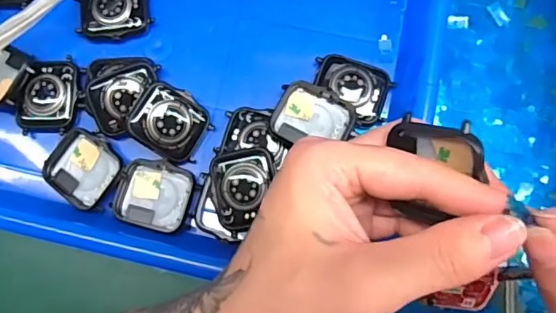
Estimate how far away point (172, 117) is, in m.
0.285
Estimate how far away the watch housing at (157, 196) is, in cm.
28.6
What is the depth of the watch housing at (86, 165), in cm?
29.0
